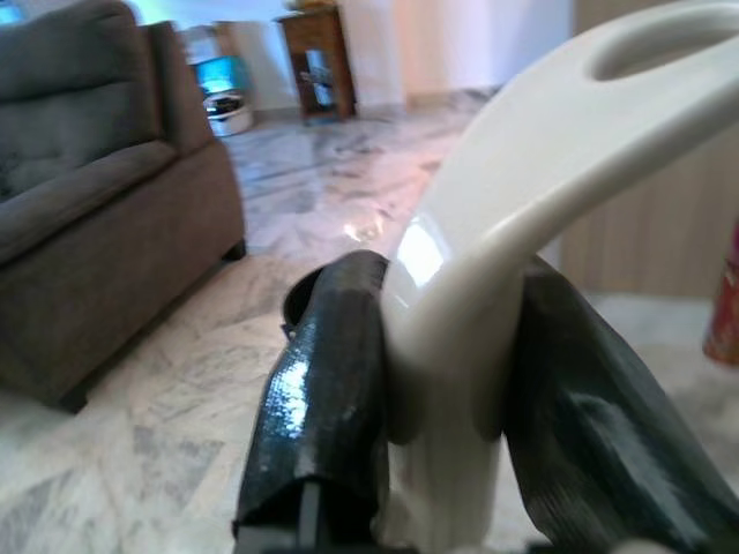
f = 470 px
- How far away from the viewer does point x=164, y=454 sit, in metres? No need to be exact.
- 1.06 metres
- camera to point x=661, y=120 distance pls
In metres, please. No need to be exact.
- 0.08 metres
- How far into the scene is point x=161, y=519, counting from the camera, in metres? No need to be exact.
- 0.93 metres
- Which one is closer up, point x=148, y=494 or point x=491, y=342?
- point x=491, y=342
